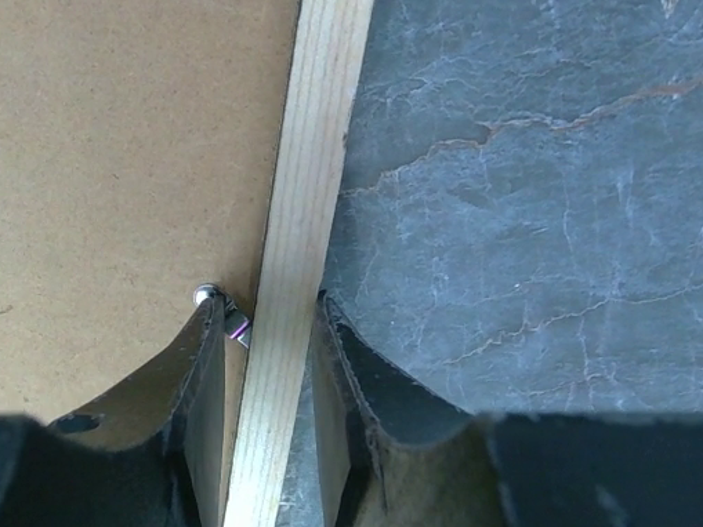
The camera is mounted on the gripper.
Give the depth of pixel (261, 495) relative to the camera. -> Roughly 16.7 cm
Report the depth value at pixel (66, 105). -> Roughly 12.6 cm
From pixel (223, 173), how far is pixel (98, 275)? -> Roughly 4.0 cm
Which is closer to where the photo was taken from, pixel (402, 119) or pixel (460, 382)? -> Pixel (402, 119)
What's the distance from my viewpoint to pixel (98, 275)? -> Roughly 14.1 cm
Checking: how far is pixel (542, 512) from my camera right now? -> Roughly 3.3 cm
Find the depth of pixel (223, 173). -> Roughly 13.8 cm
